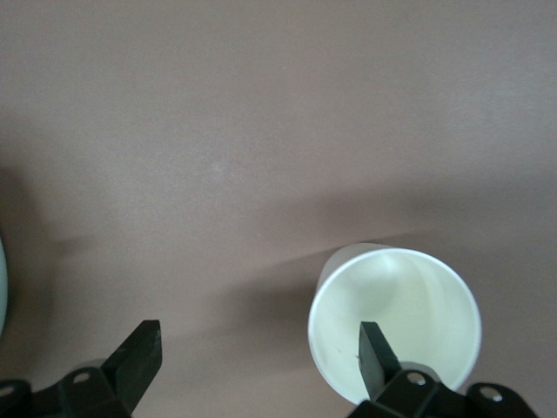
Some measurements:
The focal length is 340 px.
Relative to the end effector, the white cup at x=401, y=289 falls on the right.
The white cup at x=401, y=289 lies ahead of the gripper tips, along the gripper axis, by 64mm.
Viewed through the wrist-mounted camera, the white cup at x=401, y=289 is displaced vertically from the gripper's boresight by 5mm up.
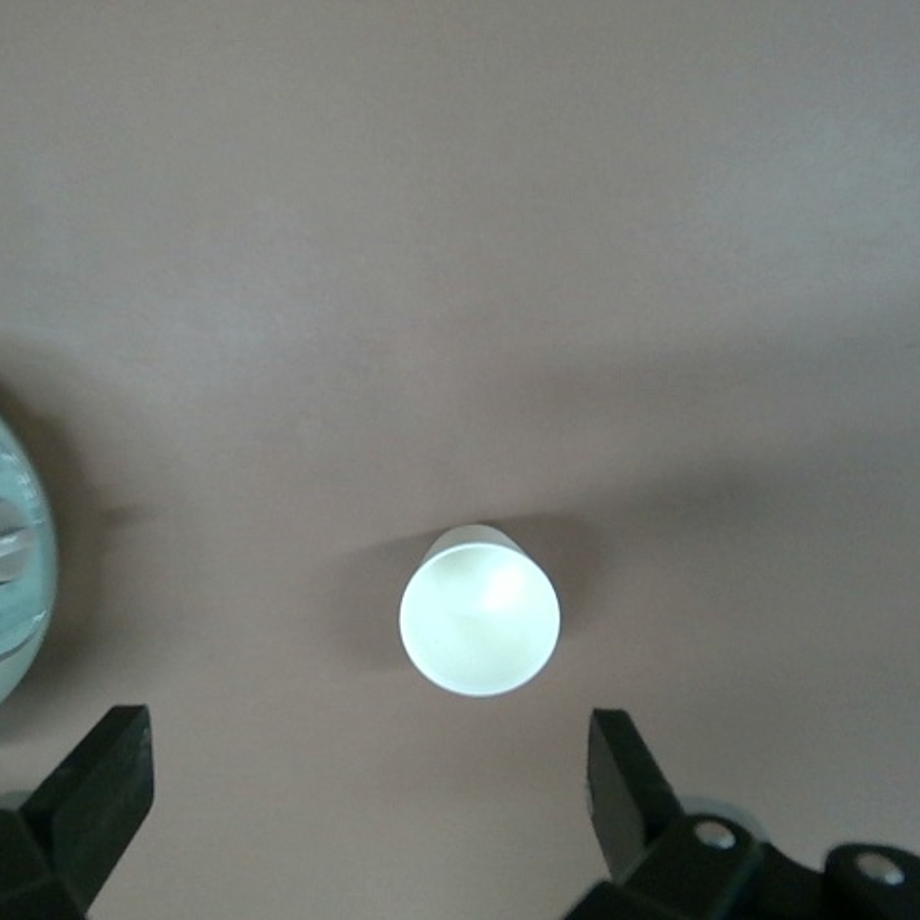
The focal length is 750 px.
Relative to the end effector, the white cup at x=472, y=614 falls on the right.
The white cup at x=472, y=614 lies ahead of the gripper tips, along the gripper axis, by 194mm.
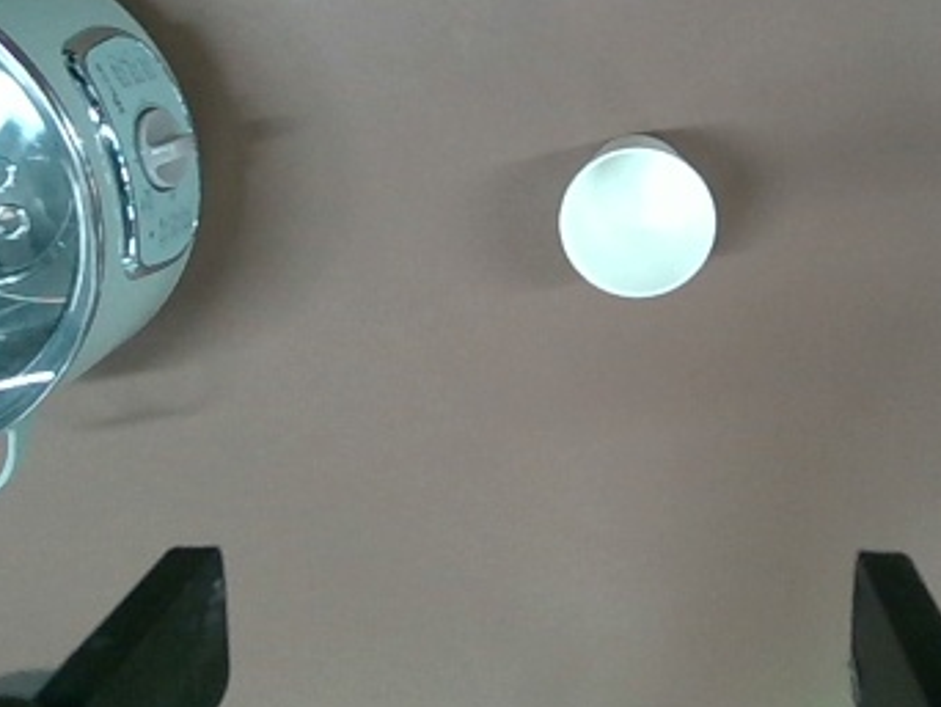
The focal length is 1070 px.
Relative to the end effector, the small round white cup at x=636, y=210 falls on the right.
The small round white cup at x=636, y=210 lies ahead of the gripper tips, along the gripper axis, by 364mm.
